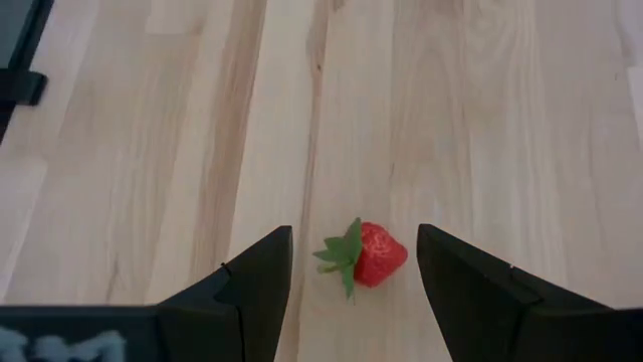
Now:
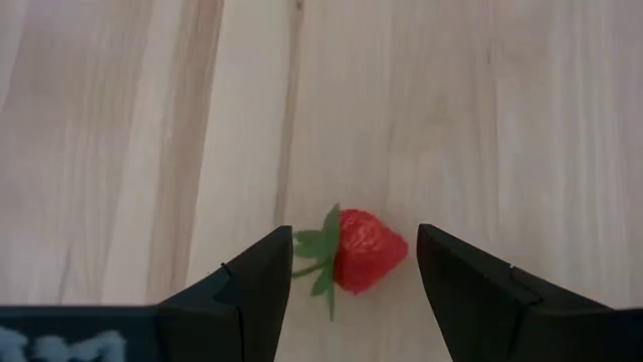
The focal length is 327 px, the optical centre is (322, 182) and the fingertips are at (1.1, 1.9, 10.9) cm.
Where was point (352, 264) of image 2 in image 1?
[369, 263]
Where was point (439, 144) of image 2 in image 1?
[428, 172]
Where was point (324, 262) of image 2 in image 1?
[347, 262]
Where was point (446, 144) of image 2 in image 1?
[433, 173]
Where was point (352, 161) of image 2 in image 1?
[362, 183]
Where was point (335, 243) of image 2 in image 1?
[357, 245]
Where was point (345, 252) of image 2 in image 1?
[364, 253]
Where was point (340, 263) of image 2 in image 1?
[360, 262]
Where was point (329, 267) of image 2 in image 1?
[351, 266]
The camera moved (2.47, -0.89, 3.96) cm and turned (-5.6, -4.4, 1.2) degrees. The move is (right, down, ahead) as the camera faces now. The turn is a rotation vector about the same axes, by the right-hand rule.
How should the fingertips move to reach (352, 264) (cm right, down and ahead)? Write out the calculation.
In image 1: (369, 263)
Lens distortion: small
Without the rotation = (369, 263) rotated by (5.6, 4.4, -1.2) degrees = (395, 229)
Shift in x = 395 - 352 = 43 px
Pixels from centre = 395 - 322 = 73 px
Depth = (focal length × move right - pixels from centre × move ahead) / shift = (327 × 2.47 - 73 × 3.96) / 43 = (807.69 - 289.08) / 43 = 518.61 / 43 = 12.1 cm
Right of the camera = (x - centre x) × depth / focal length = (352 - 322) × 12.1 / 327 = 1.1 cm
Down from the camera = (y - centre y) × depth / focal length = (264 - 182) × 12.1 / 327 = 3.0 cm
Offset = (right, down, depth) - fingertips = (1.1, 3.0, 12.1) - (1.1, 1.9, 10.9) = (0.0, 1.1, 1.2) cm
Is that point where the fingertips would close? maybe
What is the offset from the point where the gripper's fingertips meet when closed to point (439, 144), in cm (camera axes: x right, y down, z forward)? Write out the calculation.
In image 1: (428, 172)
Lens distortion: small
Without the rotation = (428, 172) rotated by (5.6, 4.4, -1.2) degrees = (457, 136)
Shift in x = 457 - 439 = 18 px
Pixels from centre = 457 - 322 = 135 px
Depth = (focal length × move right - pixels from centre × move ahead) / shift = (327 × 2.47 - 135 × 3.96) / 18 = (807.69 - 534.6) / 18 = 273.09 / 18 = 15.2 cm
Right of the camera = (x - centre x) × depth / focal length = (439 - 322) × 15.2 / 327 = 5.4 cm
Down from the camera = (y - centre y) × depth / focal length = (144 - 182) × 15.2 / 327 = -1.8 cm
Offset = (right, down, depth) - fingertips = (5.4, -1.8, 15.2) - (1.1, 1.9, 10.9) = (4.3, -3.7, 4.3) cm
Is that point where the fingertips would close? no
